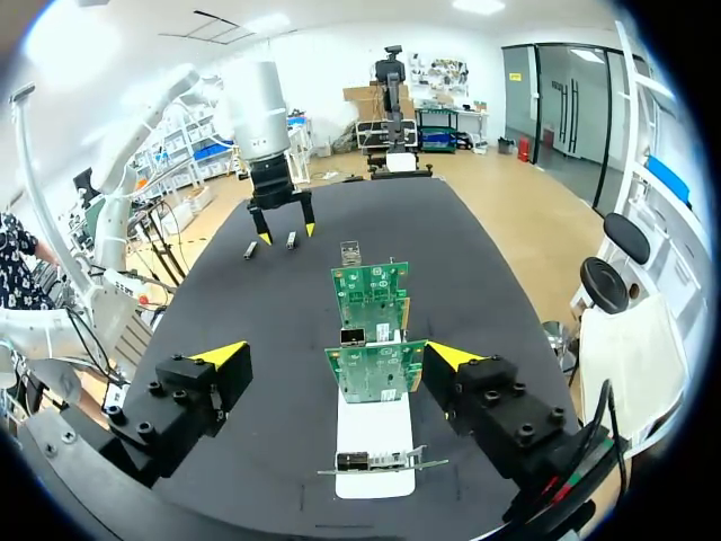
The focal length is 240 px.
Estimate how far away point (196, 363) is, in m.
0.07
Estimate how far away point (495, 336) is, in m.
0.27
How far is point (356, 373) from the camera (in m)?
0.16
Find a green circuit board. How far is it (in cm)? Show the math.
Pixel: (374, 304)
Edge pixels: (339, 306), (409, 300)
Span in the image = √((409 − 339)² + (306 − 300)²) = 70 px
Physical span ≈ 6.8 cm
Depth = focal length × physical span ÷ span in the image = 240 × 6.8 ÷ 70 = 23.3 cm
